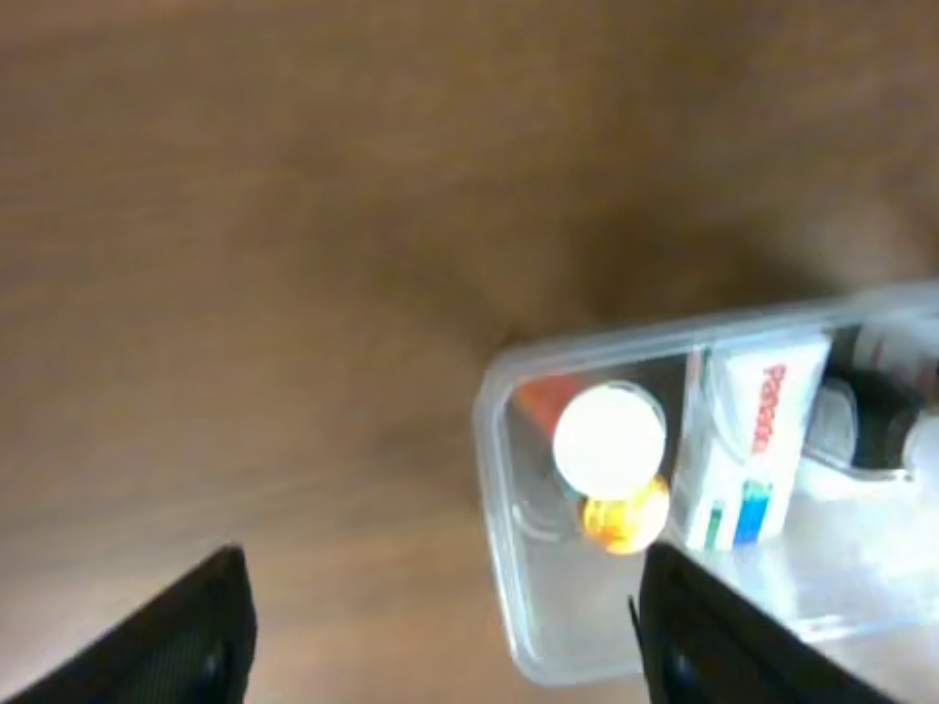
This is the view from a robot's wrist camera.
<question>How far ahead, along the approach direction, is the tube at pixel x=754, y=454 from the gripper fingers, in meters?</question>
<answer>Ignoring sideways offset, the tube at pixel x=754, y=454 is ahead of the fingertips along the approach axis by 0.168 meters.</answer>
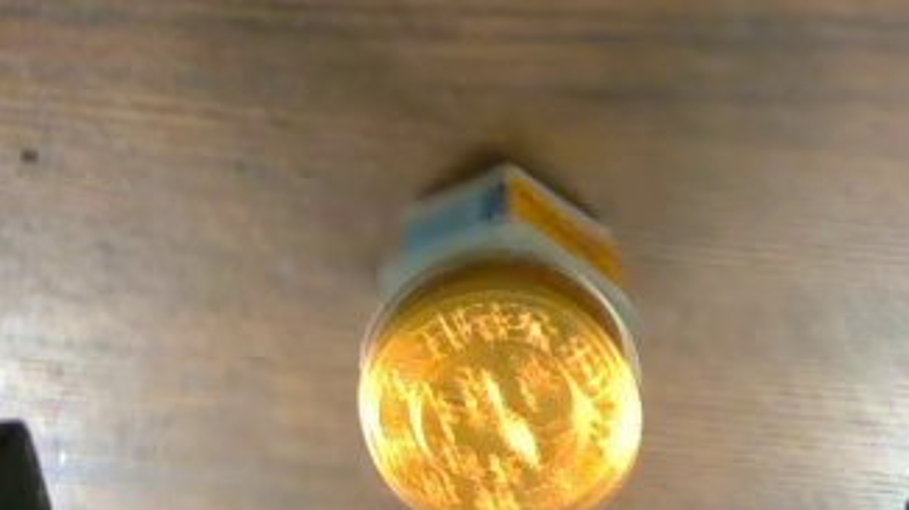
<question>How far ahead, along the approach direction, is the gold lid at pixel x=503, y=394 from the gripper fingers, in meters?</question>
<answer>Ignoring sideways offset, the gold lid at pixel x=503, y=394 is ahead of the fingertips along the approach axis by 0.023 meters.</answer>
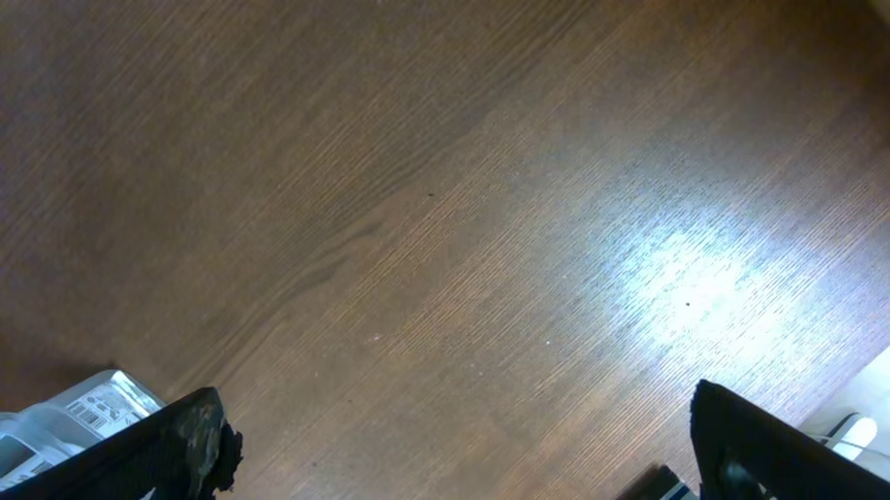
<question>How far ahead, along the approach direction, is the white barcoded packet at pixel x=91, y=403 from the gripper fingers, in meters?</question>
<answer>Ignoring sideways offset, the white barcoded packet at pixel x=91, y=403 is ahead of the fingertips along the approach axis by 0.153 meters.</answer>
